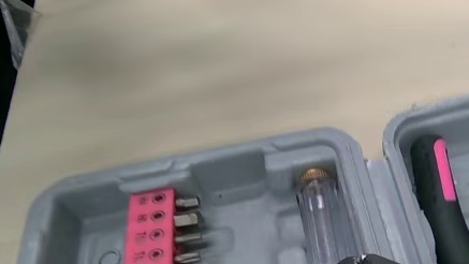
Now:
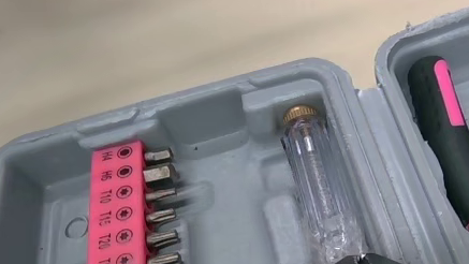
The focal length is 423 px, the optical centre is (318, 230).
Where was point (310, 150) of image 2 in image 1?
[321, 208]
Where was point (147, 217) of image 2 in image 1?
[175, 258]
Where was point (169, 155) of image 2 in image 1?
[197, 202]
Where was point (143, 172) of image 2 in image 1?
[174, 217]
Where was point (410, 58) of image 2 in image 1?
[414, 134]
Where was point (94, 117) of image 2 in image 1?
[135, 165]
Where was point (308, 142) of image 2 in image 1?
[319, 200]
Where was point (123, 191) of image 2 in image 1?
[156, 234]
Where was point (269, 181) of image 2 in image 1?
[283, 232]
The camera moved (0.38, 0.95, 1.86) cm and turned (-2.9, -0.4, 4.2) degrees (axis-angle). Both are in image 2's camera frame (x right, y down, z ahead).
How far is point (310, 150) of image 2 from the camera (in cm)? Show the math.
In image 1: (321, 208)
Lens distortion: small
With the camera's turn undone = (321, 208) rotated by (2.9, 0.4, -4.2) degrees = (322, 186)
Shift in y = 186 − 150 = 36 px
Pixels from centre = 186 − 230 = -44 px
Depth = (focal length × move down − pixels from centre × move ahead) ÷ shift = (423 × 0.95 − (-44) × 1.86) ÷ 36 = (401.85 − (-81.84)) ÷ 36 = 483.69 ÷ 36 = 13.4 cm
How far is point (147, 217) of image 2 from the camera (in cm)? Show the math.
In image 1: (175, 258)
Lens distortion: small
With the camera's turn undone = (175, 258) rotated by (2.9, 0.4, -4.2) degrees = (180, 247)
Shift in x = 180 − 147 = 33 px
Pixels from centre = 180 − 318 = -138 px
Depth = (focal length × move right − pixels from centre × move ahead) ÷ shift = (423 × 0.38 − (-138) × 1.86) ÷ 33 = (160.74 − (-256.68)) ÷ 33 = 417.42 ÷ 33 = 12.6 cm
